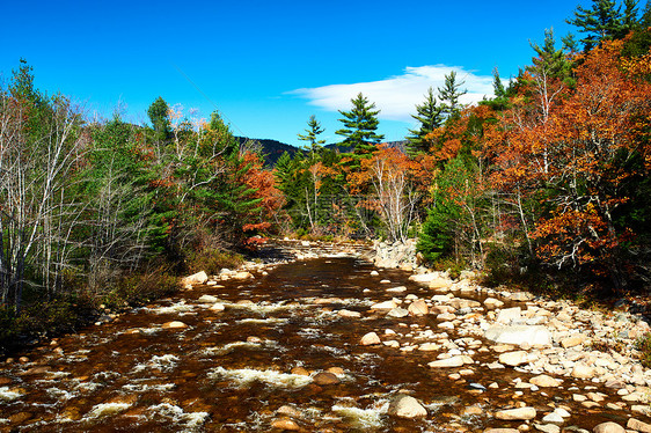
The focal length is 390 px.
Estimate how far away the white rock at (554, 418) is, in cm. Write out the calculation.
Opposite edges: (542, 418), (564, 420)
Real span ~ 29.9 cm
Apparent span = sqrt((564 - 542)**2 + (420 - 418)**2) = 22 px
Distance from the camera = focal length * real span / apparent span = 390 * 29.9 / 22 = 530.0 cm
